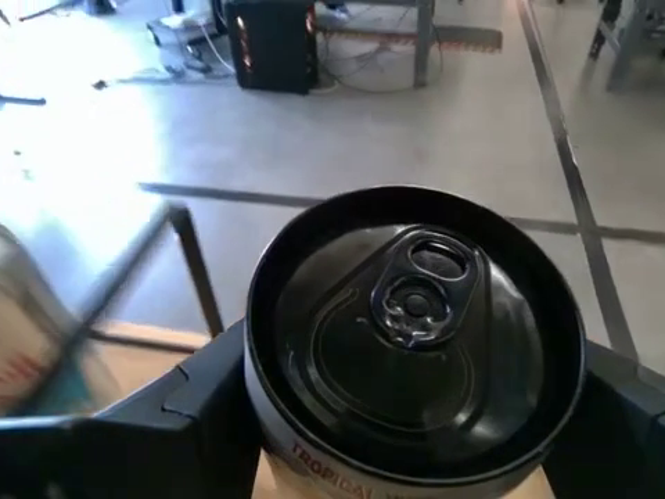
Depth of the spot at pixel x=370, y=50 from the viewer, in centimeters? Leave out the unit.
308.7
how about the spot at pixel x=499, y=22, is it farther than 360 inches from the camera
no
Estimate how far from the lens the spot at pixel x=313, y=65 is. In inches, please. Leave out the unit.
109.6
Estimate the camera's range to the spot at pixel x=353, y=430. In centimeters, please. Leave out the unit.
6.7
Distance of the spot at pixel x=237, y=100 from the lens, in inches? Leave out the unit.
106.7
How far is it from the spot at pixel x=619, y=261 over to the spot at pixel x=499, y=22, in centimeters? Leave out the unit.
281.5
